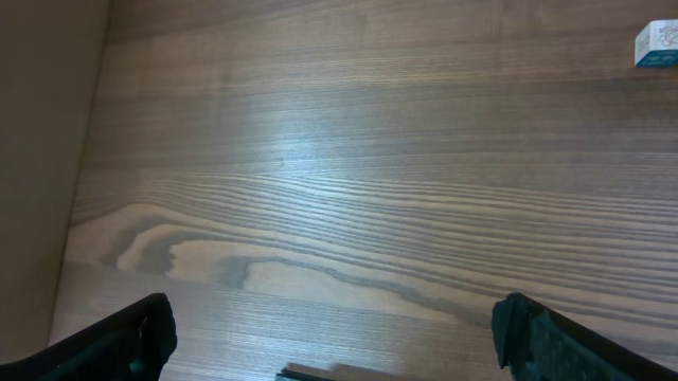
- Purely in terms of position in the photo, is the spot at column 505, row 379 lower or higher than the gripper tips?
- Lower.
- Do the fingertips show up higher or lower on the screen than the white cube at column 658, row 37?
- Lower.
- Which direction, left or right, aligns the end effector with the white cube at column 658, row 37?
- Right.
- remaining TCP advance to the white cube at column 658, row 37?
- 28.4 cm.
